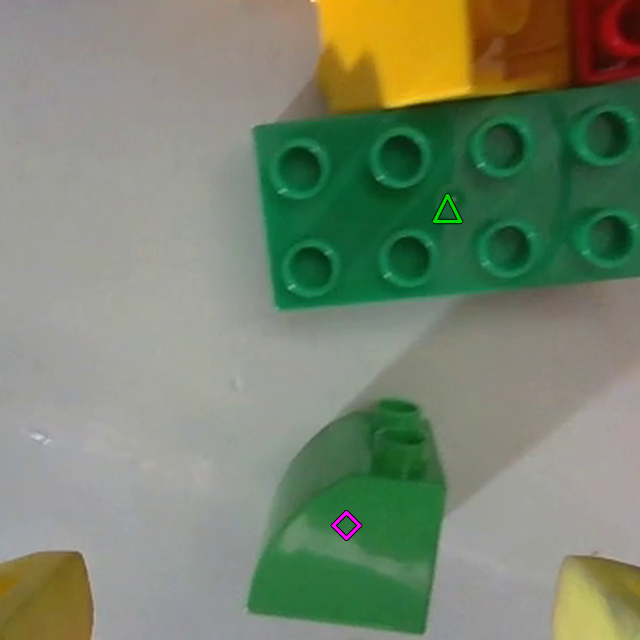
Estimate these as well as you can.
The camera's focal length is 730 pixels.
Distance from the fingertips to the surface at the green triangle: 0.062 m.
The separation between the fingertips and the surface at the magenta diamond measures 0.027 m.
